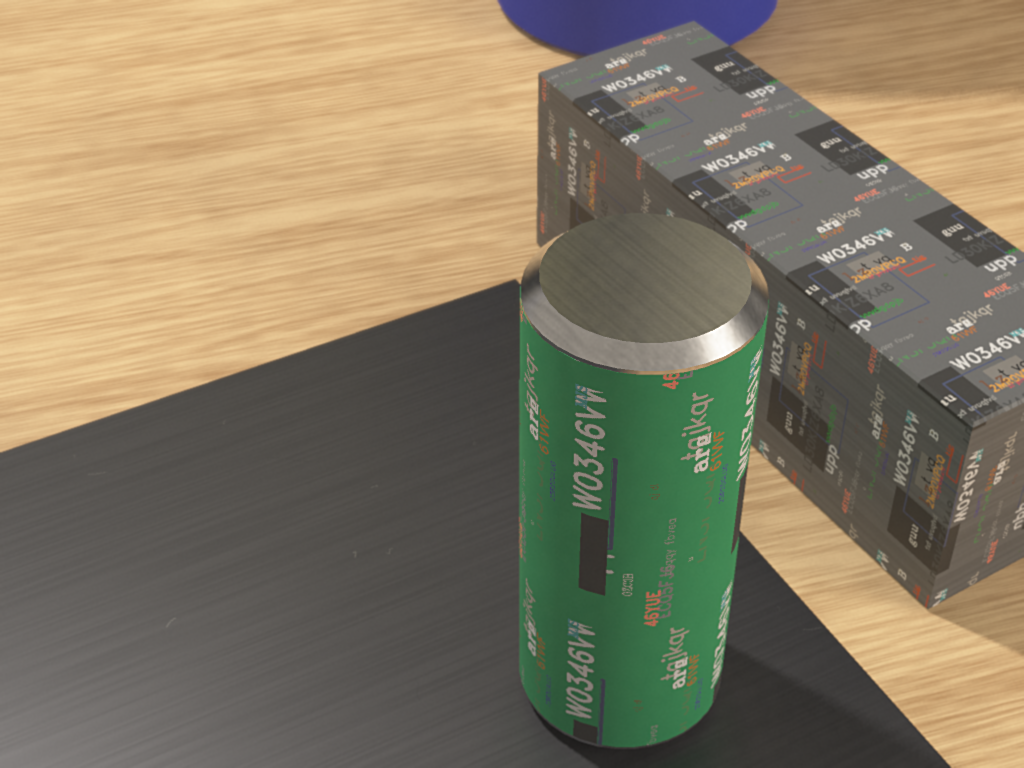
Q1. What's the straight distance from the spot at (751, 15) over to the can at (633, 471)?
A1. About 376mm

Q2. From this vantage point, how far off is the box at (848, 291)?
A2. About 451mm

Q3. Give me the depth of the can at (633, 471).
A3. About 353mm

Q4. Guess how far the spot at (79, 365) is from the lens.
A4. About 536mm

